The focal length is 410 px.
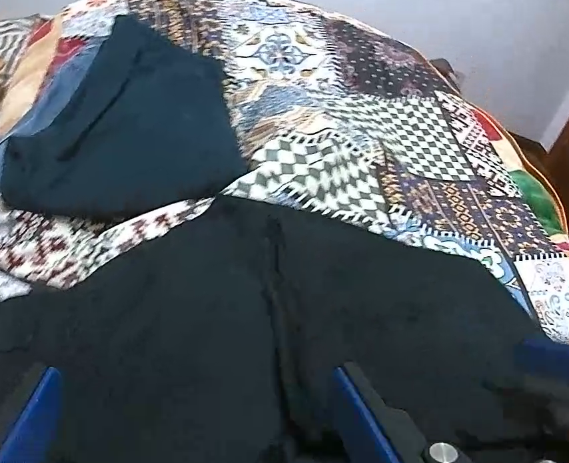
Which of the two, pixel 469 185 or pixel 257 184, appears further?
pixel 469 185

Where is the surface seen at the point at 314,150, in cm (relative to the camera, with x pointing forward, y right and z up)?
(42.7, 3.3, 8.5)

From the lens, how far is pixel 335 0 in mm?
1457

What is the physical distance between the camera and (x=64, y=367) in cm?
20.4

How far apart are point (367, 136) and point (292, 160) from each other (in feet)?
0.44

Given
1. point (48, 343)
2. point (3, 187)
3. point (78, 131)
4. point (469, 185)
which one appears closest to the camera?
point (48, 343)

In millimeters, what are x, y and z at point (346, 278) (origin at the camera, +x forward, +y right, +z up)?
(274, 43, -31)

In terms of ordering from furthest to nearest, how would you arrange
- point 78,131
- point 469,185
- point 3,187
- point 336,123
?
point 469,185 → point 336,123 → point 78,131 → point 3,187

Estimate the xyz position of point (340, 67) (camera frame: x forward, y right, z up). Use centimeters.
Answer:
(69.6, 11.1, 29.3)

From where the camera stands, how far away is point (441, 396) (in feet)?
0.69

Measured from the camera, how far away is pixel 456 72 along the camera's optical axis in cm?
178.6

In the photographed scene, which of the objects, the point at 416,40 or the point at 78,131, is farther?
the point at 416,40

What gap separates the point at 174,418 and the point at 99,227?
0.25 metres

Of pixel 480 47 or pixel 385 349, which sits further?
pixel 480 47

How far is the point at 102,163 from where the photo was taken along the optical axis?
1.272 ft

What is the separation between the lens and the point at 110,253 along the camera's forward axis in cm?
32.6

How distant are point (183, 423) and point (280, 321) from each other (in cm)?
8.2

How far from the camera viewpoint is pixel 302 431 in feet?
0.60

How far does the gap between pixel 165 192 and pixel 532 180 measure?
0.57 metres

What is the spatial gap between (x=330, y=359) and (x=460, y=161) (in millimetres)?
486

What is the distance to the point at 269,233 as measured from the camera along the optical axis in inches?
11.33

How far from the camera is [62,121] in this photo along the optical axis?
1.300 ft

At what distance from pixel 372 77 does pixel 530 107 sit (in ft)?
6.14
